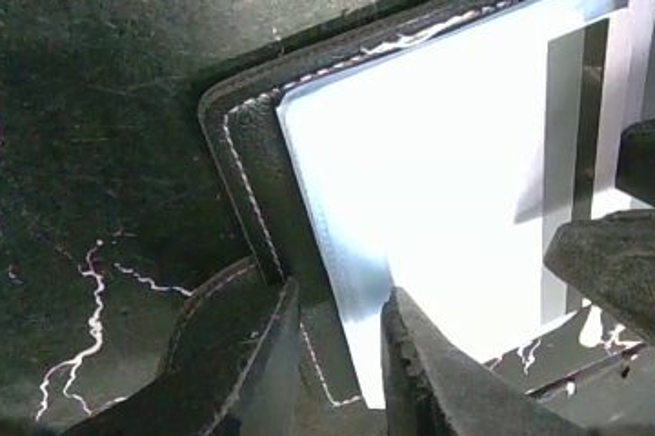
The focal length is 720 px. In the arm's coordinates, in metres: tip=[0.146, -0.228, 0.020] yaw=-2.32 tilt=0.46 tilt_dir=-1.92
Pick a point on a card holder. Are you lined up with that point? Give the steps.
Card holder: at (239, 108)
Spot straight below the gripper: (336, 293)
Gap right in the image ≈ -0.015 m
Gap up in the image ≈ 0.047 m
Image right, in the arm's axes = (cos(yaw), sin(yaw)) = (cos(-2.32), sin(-2.32)) = (-0.681, -0.732)
Image up, in the arm's axes = (-sin(yaw), cos(yaw)) = (0.732, -0.681)
Move = gap right * image right + gap up * image up = -0.015 * (-0.681, -0.732) + 0.047 * (0.732, -0.681) = (0.045, -0.021) m
Target = tip + move = (0.146, -0.228) + (0.045, -0.021) = (0.191, -0.249) m
Length of the move = sqrt(0.045^2 + (-0.021)^2) = 0.050 m
Lined up (within 0.02 m)? 0.050 >= 0.02, so no
